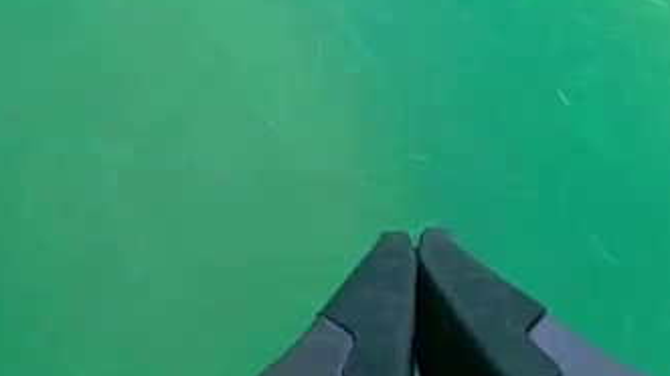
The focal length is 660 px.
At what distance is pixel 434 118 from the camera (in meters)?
0.23

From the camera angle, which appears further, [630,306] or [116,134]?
[116,134]

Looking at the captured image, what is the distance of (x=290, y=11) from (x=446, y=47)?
2.36 inches

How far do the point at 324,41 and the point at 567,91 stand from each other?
9.0cm

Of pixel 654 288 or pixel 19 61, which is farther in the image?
pixel 19 61

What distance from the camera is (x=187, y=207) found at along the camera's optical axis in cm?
23.3

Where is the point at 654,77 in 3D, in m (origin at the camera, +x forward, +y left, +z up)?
(0.228, -0.114, 0.039)

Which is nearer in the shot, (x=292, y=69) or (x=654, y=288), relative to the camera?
(x=654, y=288)

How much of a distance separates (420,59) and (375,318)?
0.581ft

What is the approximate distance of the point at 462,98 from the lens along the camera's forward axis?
232 millimetres

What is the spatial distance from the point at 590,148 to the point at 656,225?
3.3cm

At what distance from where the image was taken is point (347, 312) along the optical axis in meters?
0.07

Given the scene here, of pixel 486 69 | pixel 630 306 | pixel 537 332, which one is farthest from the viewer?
pixel 486 69

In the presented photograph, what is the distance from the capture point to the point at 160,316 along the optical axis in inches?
8.92

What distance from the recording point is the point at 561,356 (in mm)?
65

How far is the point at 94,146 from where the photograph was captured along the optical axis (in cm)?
24.1

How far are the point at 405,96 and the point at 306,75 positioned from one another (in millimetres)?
37

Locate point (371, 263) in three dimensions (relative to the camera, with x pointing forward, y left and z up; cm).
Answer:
(8.9, -0.5, -1.0)

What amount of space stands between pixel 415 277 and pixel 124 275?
0.550ft

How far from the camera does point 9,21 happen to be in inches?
10.05

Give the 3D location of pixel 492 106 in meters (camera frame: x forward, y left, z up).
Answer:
(0.231, -0.056, 0.029)

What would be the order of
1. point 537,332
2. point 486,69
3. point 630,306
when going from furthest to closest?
point 486,69, point 630,306, point 537,332

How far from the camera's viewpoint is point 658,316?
0.696ft
